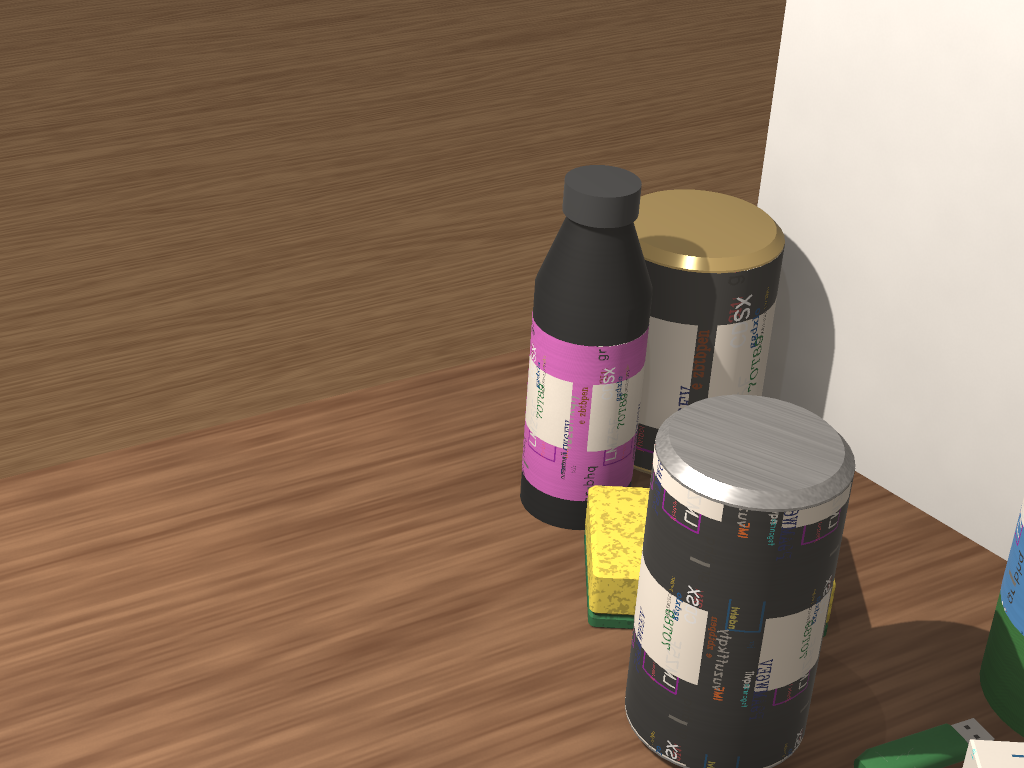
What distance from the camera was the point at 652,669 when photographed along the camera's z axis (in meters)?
0.595

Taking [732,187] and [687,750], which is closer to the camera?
[687,750]

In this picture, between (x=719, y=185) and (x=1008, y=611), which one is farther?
(x=719, y=185)

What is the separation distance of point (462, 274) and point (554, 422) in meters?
1.700

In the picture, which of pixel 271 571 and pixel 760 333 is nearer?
pixel 271 571

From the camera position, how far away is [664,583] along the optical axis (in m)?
0.575

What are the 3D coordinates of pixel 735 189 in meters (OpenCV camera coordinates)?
(0.348, -0.303, 2.684)

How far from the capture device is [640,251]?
0.681 metres

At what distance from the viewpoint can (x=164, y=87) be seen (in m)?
2.910

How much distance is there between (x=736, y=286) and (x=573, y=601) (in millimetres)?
146

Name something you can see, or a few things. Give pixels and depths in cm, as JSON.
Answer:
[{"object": "bottle", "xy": [586, 349], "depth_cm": 68.1}]

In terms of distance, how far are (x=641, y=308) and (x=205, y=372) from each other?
1.515m

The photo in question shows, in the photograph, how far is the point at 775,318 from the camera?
30.97 inches

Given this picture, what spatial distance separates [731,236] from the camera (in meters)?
0.725

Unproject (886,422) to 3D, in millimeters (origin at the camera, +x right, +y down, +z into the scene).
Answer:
(164, 17, 754)

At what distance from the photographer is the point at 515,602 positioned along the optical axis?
0.683 meters

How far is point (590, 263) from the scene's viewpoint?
2.194 ft

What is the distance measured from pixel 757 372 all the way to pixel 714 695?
0.665 feet
